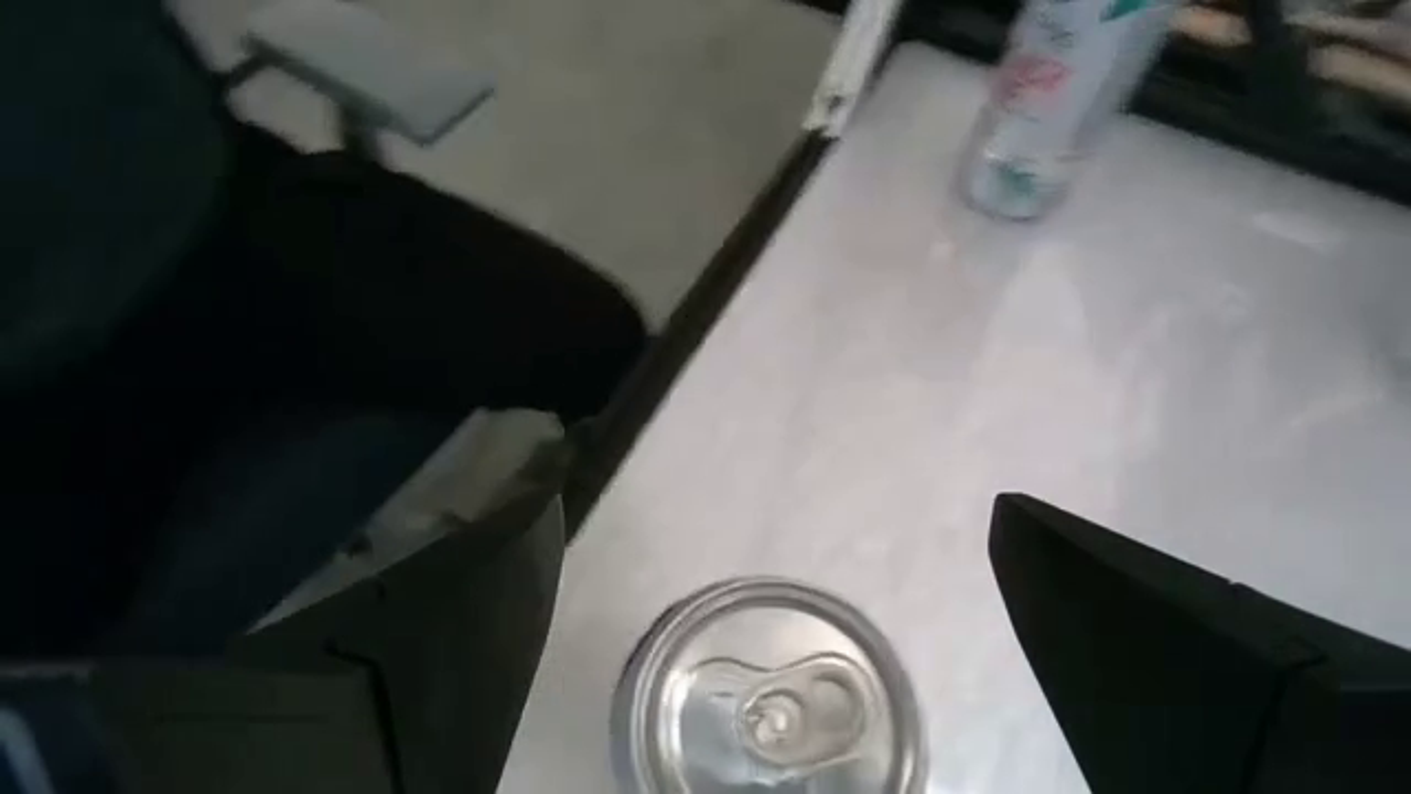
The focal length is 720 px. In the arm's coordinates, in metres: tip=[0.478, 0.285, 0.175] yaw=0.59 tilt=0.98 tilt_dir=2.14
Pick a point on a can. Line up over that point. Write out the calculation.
Can: at (1085, 43)
Spot straight below the gripper: (725, 738)
Offset right in the image ≈ 0.143 m
Offset up in the image ≈ 0.241 m
Image right, in the arm's axes = (cos(yaw), sin(yaw)) = (cos(0.59), sin(0.59)) = (0.831, 0.556)
Image up, in the arm's axes = (-sin(yaw), cos(yaw)) = (-0.556, 0.831)
Move = offset right × image right + offset up × image up = 0.143 × (0.831, 0.556) + 0.241 × (-0.556, 0.831) = (-0.015, 0.280) m
Target = tip + move = (0.478, 0.285) + (-0.015, 0.280) = (0.463, 0.565) m
Length of the move = √((-0.015)² + 0.280²) = 0.280 m
Lined up already (within 0.02 m)? 0.280 ≥ 0.02, so no
